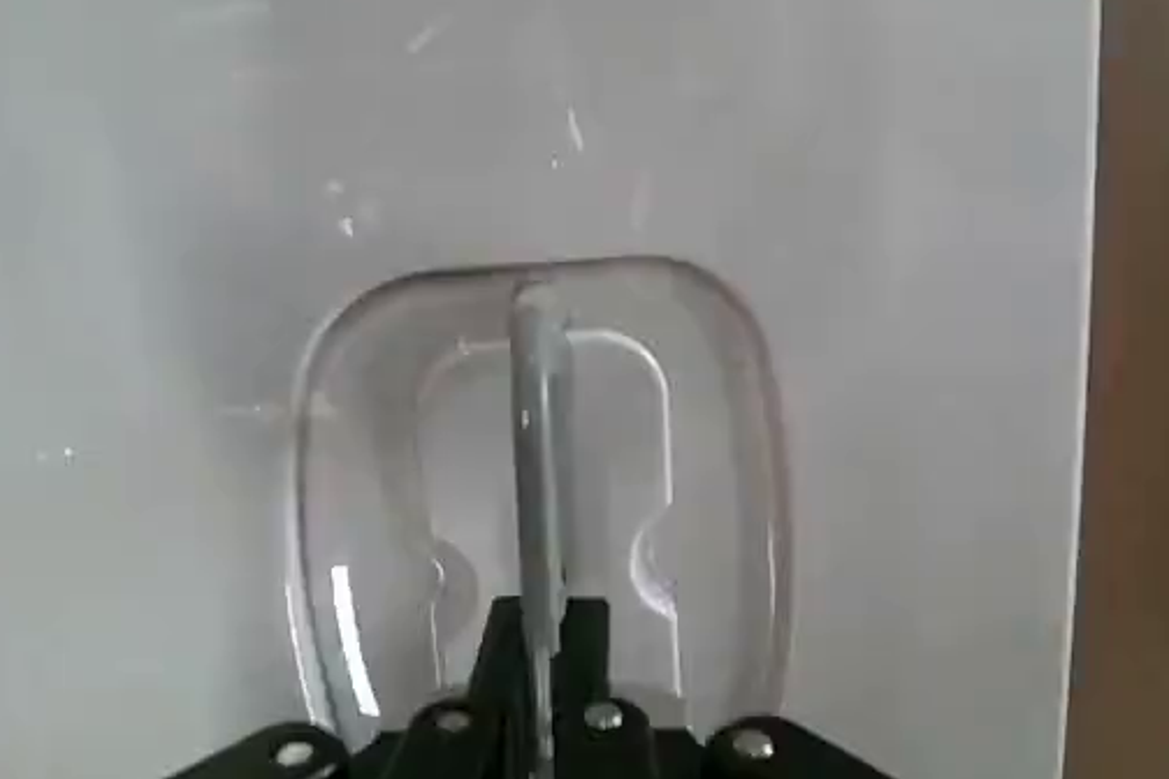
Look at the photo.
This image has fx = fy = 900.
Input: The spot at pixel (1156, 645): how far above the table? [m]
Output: 0.000 m
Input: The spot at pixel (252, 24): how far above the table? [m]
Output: 0.151 m
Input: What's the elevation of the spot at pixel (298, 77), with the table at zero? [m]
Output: 0.151 m
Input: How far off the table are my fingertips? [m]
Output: 0.174 m
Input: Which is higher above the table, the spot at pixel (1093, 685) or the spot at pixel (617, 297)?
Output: the spot at pixel (617, 297)
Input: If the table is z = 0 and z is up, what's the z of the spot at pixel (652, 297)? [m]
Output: 0.152 m
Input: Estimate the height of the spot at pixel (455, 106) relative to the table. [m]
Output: 0.153 m
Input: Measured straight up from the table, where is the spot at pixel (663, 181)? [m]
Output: 0.154 m
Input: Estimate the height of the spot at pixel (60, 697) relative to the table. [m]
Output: 0.153 m
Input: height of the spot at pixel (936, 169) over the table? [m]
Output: 0.153 m
